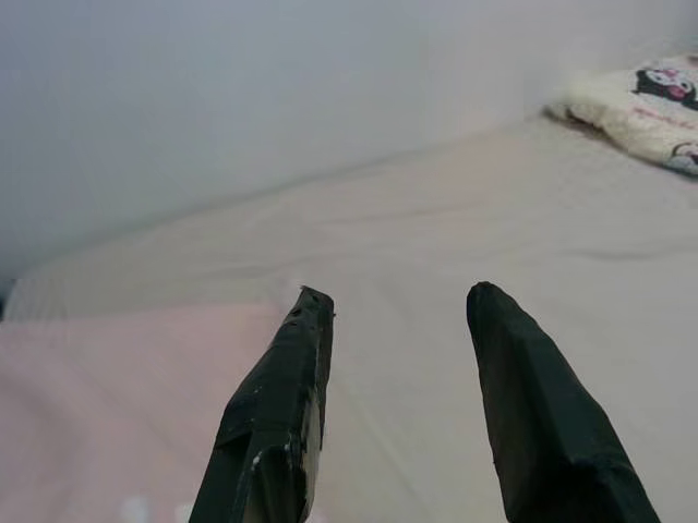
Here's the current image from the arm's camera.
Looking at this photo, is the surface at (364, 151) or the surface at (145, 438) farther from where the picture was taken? the surface at (364, 151)
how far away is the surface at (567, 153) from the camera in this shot 1.004 meters
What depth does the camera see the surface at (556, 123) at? 1.123 meters
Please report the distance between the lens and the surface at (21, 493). 0.287 meters
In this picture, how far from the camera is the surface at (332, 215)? 0.826 meters
